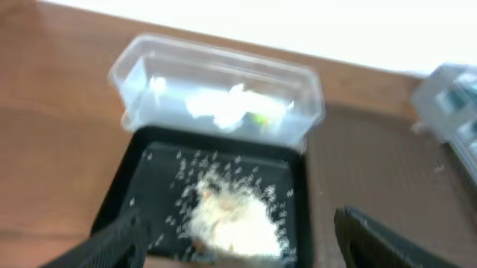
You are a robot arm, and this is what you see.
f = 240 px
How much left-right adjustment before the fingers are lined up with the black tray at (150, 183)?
5.3 inches left
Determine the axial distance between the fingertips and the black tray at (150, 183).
approx. 8.7 inches
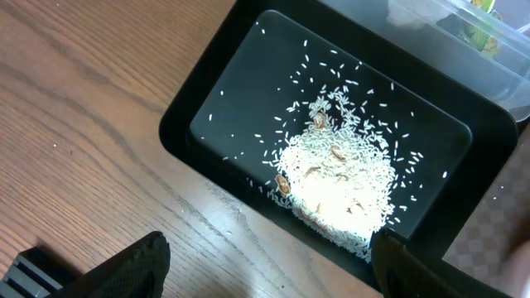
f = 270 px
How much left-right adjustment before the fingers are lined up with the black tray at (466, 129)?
7.8 inches right
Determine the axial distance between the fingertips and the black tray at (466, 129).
approx. 6.9 inches
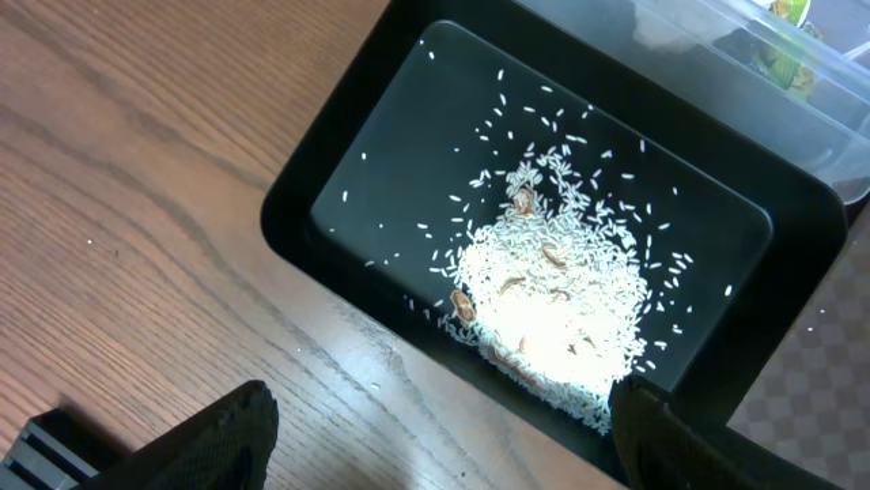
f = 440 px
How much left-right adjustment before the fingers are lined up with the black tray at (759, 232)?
7.6 inches right
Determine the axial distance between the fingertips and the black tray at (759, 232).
approx. 6.7 inches
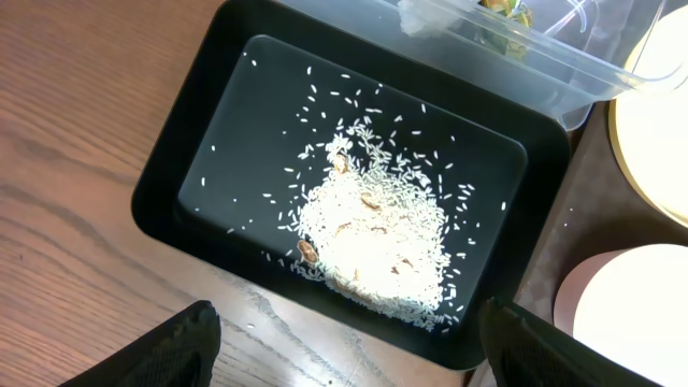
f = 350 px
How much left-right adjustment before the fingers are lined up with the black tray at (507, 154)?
5.1 inches right
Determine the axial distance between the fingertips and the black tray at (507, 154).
approx. 7.7 inches
